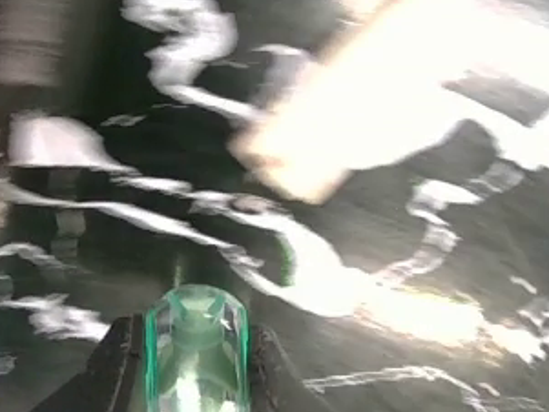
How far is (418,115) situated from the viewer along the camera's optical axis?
0.579 feet

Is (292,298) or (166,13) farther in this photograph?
(292,298)

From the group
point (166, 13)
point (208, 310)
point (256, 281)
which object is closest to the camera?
point (208, 310)

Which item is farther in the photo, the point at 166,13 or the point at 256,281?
the point at 256,281

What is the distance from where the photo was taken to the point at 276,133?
0.17 meters

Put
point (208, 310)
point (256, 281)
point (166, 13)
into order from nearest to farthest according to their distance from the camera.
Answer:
point (208, 310), point (166, 13), point (256, 281)

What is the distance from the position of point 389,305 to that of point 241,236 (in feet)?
0.14

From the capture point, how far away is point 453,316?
194mm

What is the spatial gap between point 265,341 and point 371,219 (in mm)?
67

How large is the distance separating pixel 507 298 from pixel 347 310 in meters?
0.04

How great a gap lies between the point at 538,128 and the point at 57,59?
117 mm

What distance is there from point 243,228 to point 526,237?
7.2cm

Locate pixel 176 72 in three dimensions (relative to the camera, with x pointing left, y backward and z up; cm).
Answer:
(2.4, -17.0, 3.2)

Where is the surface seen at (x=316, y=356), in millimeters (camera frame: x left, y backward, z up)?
(-11, -195, -41)

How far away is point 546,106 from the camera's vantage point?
17.8 cm

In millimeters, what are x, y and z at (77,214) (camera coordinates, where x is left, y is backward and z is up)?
(51, -180, -2)

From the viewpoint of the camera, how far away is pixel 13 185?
17.7 cm

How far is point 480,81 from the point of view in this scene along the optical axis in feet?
0.57

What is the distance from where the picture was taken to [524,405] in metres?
0.20

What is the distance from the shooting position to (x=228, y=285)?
0.19m

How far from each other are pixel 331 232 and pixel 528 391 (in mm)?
74

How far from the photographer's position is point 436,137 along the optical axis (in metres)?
0.18

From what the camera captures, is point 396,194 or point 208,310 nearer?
point 208,310
